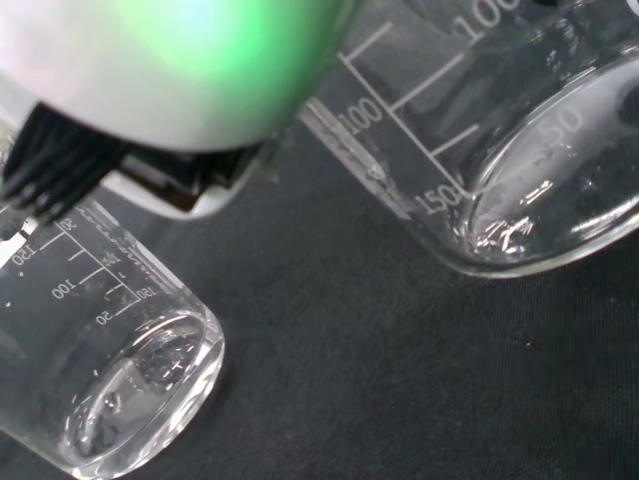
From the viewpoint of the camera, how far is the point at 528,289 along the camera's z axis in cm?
13.3

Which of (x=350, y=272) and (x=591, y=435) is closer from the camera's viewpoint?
(x=591, y=435)

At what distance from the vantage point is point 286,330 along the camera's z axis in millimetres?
178

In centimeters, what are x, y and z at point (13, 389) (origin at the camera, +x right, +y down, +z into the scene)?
(-9.0, 4.3, 18.0)

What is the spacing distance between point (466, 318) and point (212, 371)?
3.19 inches

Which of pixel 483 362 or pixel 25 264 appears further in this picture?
pixel 25 264

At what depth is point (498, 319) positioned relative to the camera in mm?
132

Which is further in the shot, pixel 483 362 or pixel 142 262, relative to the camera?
pixel 142 262

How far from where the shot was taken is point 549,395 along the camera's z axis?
11.1 centimetres

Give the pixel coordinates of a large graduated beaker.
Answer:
(499, 149)

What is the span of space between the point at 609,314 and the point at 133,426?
0.434 ft

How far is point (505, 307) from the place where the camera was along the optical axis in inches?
5.24

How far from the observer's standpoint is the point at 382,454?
124mm

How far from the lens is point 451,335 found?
0.14 meters

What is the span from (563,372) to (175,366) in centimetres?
11.6

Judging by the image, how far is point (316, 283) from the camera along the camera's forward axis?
18.7cm

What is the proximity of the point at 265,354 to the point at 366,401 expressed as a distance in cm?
4.7

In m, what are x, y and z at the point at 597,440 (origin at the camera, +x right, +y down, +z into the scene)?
(0.045, 0.032, 0.100)
